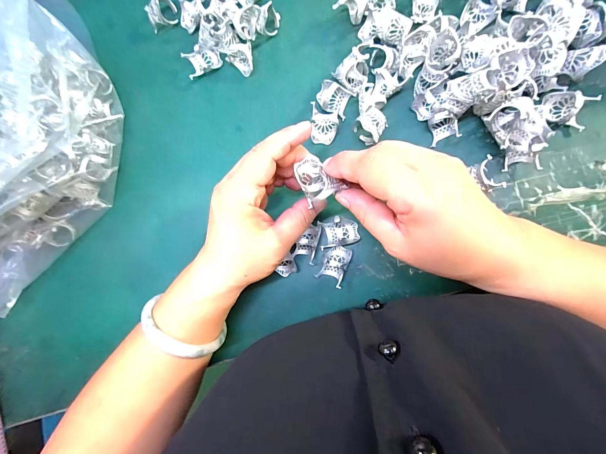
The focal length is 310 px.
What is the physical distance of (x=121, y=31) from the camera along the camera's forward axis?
12.78 inches

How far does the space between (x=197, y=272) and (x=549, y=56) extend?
31.0 centimetres

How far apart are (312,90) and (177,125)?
0.452ft

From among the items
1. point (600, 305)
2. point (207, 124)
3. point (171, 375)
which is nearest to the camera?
point (600, 305)

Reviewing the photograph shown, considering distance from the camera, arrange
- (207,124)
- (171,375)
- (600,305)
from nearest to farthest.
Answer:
(600,305)
(171,375)
(207,124)

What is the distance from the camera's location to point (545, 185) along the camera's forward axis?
252 millimetres

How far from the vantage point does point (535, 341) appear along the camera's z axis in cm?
14.3

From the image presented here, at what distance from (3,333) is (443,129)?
0.488 meters

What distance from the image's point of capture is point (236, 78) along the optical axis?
0.301m

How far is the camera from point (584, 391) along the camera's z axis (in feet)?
0.411

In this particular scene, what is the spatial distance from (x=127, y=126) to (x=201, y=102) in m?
0.081

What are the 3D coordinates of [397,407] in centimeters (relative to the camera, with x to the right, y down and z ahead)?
(4.1, 7.8, 13.4)

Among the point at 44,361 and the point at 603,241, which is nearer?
the point at 603,241

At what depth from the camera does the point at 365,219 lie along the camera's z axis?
0.681 ft

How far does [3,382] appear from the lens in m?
0.317

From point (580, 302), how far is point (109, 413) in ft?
1.044

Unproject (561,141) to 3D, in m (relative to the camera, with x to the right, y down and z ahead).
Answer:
(0.212, -0.070, 0.253)

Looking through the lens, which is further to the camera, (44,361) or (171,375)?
(44,361)

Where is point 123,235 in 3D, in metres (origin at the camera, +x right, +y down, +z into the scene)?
(-0.180, 0.008, 0.309)

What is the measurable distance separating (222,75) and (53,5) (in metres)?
0.201

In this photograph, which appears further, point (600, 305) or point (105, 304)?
point (105, 304)

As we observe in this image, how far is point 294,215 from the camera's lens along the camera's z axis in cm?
23.1

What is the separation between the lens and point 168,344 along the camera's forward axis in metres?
0.227
